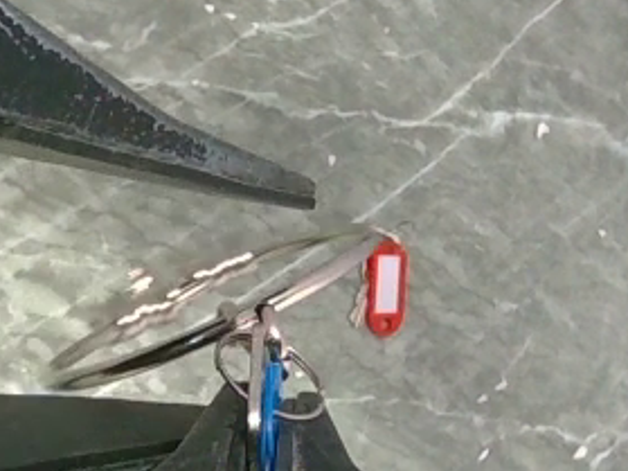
[request] Of the surface at (104, 165) and the surface at (246, 145), which is a longer way from the camera?
[reply] surface at (246, 145)
[request] i need the depth for the surface at (318, 307)
Use cm. Round it.
[reply] 44
[request] Need depth of the surface at (611, 467) from the camera. Use cm. Round it.
[reply] 54
[request] From the camera's point of view, is the surface at (59, 325) or the surface at (361, 341) farther away?
[reply] surface at (361, 341)
[request] What's the distance between the surface at (104, 165) and the surface at (246, 145) (cm)? Round it.
[reply] 30
[request] Find the depth of the surface at (509, 341). Use cm. Round it.
[reply] 50
[request] What distance is there between the surface at (361, 341) and the surface at (611, 467) (cm)? Round it.
[reply] 20
